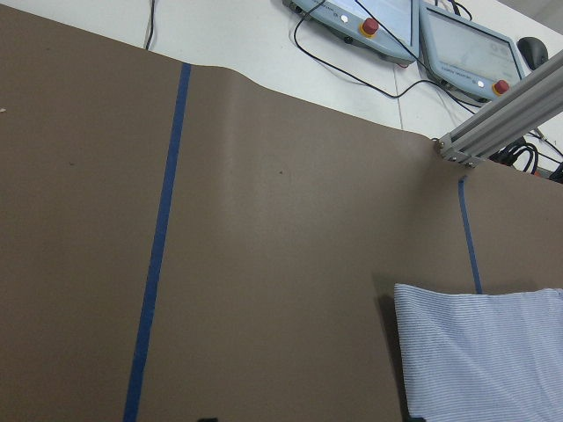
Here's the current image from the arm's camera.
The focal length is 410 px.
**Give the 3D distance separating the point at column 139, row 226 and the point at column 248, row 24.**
466 millimeters

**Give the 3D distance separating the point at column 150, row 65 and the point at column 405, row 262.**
366 millimeters

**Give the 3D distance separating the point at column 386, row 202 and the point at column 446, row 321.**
155 millimeters

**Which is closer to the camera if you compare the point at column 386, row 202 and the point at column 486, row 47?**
the point at column 386, row 202

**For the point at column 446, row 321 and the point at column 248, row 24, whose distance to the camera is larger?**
the point at column 248, row 24

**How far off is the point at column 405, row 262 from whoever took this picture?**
487 millimeters

